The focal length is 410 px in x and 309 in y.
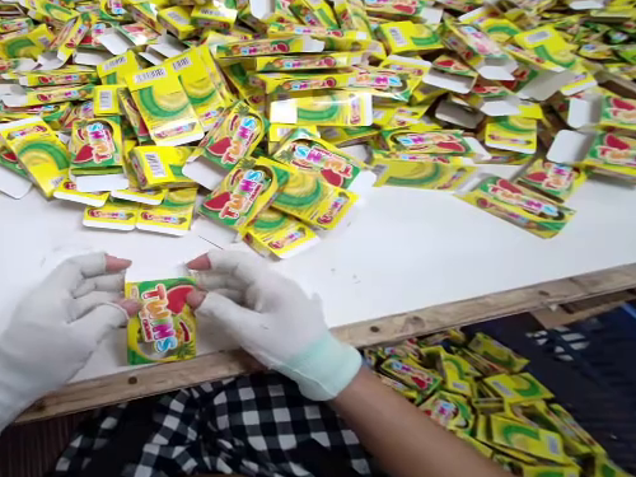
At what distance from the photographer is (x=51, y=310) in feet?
0.804

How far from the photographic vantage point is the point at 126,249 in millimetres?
385

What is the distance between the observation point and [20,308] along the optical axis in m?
0.240

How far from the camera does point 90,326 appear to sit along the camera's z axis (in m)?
0.260

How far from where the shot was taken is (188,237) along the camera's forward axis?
41.1cm

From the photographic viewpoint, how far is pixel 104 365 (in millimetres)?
322

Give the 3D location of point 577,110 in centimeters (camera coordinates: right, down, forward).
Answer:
(31.1, -22.3, 63.9)

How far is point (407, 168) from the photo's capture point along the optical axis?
0.519m

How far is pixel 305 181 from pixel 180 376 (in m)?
0.266

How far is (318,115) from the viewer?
1.576 feet

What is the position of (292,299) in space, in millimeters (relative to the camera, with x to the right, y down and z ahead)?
(-21, 59, 321)

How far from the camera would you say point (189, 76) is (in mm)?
411

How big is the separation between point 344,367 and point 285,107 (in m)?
0.345

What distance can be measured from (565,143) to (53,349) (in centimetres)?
65.8

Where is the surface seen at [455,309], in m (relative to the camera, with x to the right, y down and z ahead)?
(0.109, 0.078, 0.436)
